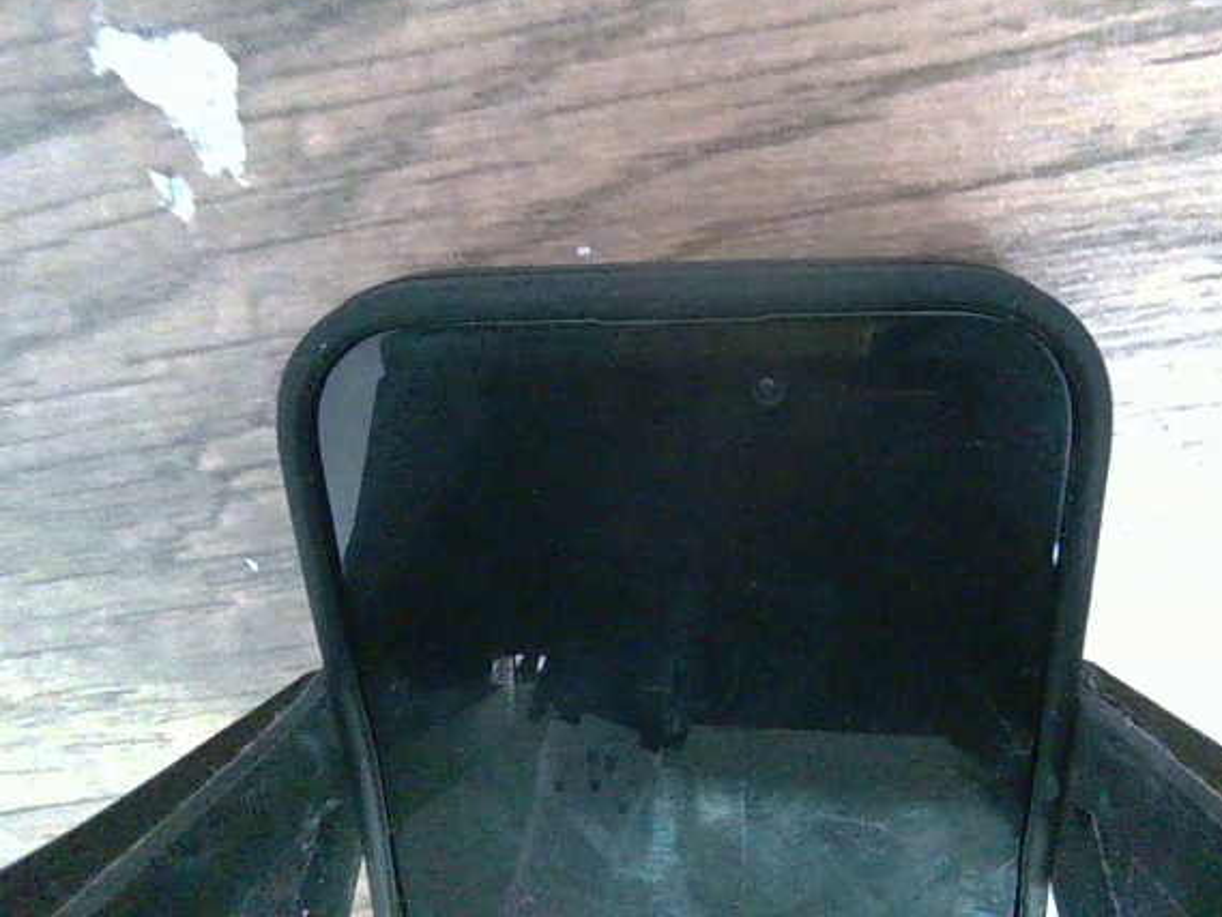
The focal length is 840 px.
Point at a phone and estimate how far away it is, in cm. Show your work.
Location: (699, 561)
Edges: (310, 589), (1087, 589)
Size in the image = 1087 - 310 = 777 px
True size ~ 7.8 cm
Depth = focal length * true size / size in the image = 840 * 7.8 / 777 = 8.4 cm
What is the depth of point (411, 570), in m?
0.084
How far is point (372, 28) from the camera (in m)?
0.077
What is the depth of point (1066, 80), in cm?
7.6
